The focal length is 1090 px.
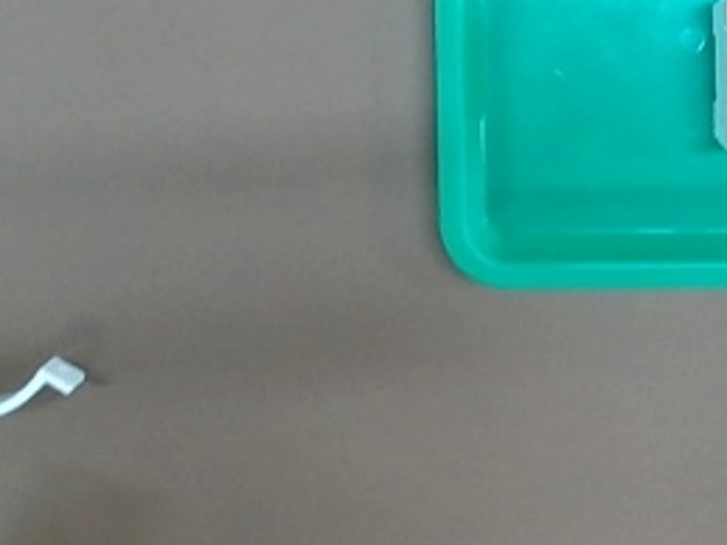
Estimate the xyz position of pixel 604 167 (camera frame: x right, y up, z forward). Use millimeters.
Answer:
(133, 58, 585)

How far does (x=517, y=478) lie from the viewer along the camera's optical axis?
0.637 metres

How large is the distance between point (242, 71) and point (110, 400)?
0.685 feet

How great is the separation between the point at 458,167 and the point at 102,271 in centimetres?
21.5

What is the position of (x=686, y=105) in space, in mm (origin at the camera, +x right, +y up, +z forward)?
(175, 91, 571)

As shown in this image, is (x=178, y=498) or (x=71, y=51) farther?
(x=178, y=498)

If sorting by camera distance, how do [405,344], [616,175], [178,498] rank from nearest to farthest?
[616,175] < [405,344] < [178,498]

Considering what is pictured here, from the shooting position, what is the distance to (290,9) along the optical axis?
0.588 m

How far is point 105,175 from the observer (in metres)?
0.625

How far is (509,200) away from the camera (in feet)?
1.958

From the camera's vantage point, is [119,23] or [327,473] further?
[327,473]

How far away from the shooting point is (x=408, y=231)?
23.99 inches

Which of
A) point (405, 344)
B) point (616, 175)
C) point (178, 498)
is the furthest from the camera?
point (178, 498)

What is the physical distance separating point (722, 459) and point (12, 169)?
1.432 feet

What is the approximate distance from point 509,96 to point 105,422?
0.995 feet

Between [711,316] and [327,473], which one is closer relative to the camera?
[711,316]

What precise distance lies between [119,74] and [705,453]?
1.295 ft

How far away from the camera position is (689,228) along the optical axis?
0.586 metres

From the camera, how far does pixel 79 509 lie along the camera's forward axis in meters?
0.679

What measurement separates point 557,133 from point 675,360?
0.147 metres

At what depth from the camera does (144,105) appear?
612 millimetres

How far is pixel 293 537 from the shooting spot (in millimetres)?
665

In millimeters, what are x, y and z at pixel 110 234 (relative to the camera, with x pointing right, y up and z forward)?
(-141, 22, 633)
